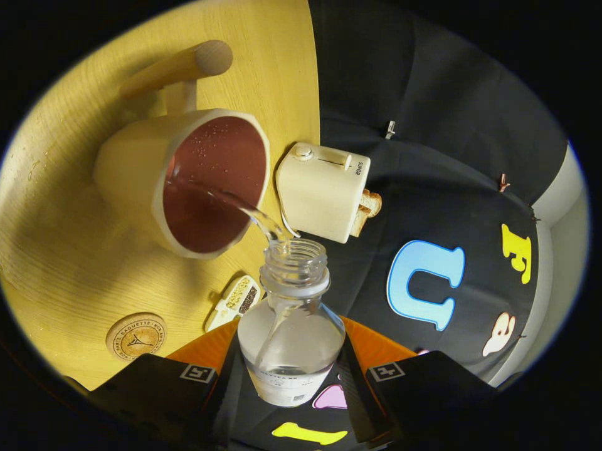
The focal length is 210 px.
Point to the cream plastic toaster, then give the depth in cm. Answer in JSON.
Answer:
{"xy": [323, 191], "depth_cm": 34.7}

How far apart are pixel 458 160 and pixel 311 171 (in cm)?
95.8

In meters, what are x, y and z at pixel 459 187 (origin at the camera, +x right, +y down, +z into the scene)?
(0.781, -0.223, 0.771)

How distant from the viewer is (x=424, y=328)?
489mm

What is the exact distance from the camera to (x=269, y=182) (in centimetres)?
37.4

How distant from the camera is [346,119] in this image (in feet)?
2.87

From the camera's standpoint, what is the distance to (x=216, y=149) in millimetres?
113

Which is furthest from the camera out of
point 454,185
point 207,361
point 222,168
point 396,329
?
point 454,185

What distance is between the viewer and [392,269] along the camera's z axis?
1.950 ft

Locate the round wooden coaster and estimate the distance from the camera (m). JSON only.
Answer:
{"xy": [137, 337], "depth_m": 0.147}

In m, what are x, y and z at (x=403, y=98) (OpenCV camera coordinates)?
(0.475, -0.674, 0.678)

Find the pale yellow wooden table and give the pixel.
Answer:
[69, 250]

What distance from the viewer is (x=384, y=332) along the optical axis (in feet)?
1.64

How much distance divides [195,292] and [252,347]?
220 mm

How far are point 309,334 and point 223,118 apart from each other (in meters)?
0.13

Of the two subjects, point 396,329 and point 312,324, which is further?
point 396,329

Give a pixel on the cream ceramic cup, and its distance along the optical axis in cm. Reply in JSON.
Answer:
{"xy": [182, 181], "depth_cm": 13.1}

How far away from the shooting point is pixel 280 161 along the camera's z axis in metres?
0.39

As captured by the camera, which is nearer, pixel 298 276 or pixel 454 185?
pixel 298 276

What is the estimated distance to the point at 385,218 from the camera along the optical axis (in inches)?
27.21

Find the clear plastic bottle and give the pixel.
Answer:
[291,326]

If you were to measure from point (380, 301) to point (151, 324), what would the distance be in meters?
0.58
